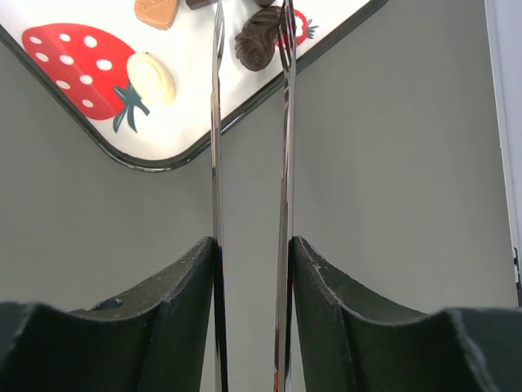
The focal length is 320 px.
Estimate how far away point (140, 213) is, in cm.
24.1
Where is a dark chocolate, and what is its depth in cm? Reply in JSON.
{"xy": [256, 38], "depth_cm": 22.5}
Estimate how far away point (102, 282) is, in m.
0.244
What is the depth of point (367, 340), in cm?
4.8
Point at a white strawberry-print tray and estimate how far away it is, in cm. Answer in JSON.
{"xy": [77, 44], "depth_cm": 21.3}
